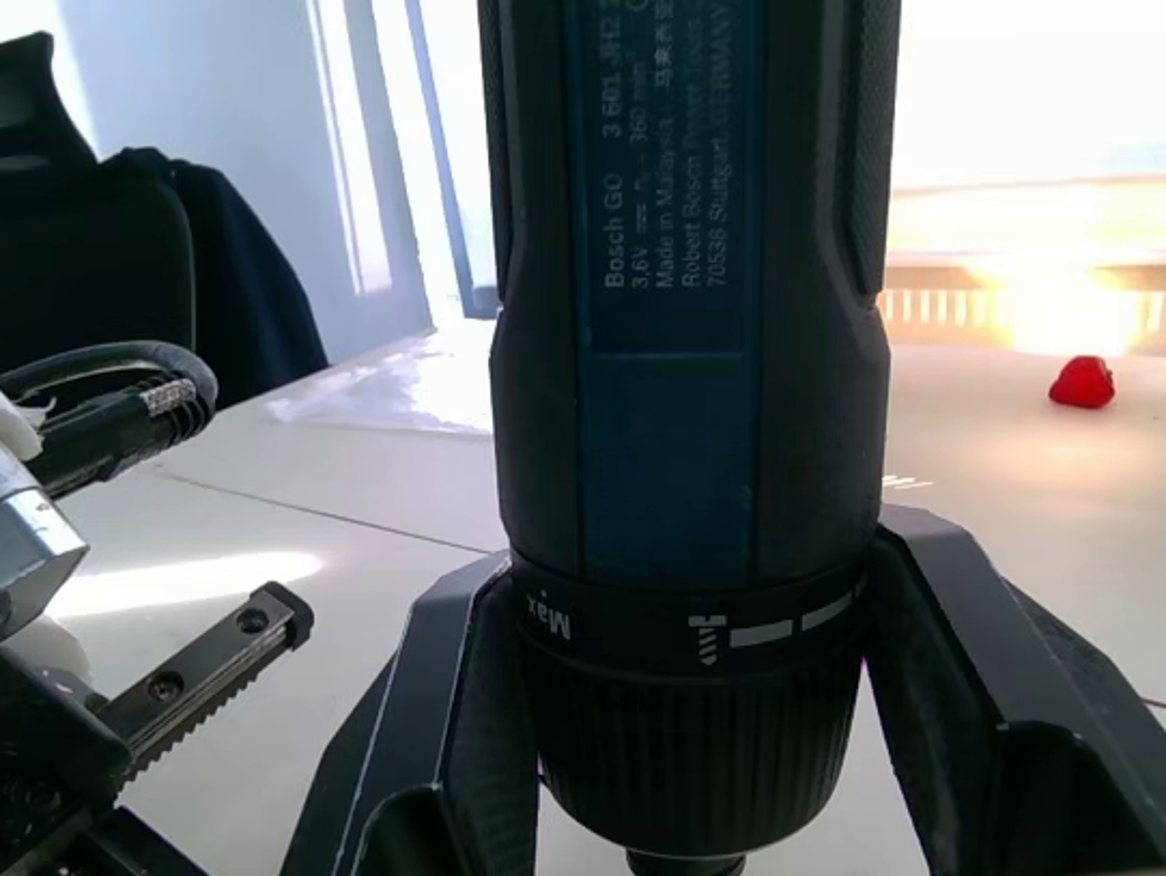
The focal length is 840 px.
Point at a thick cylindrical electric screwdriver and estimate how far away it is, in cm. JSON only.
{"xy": [691, 149], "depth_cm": 6.2}
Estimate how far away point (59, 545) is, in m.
0.097
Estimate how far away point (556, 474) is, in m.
0.072
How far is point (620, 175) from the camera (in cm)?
6.3
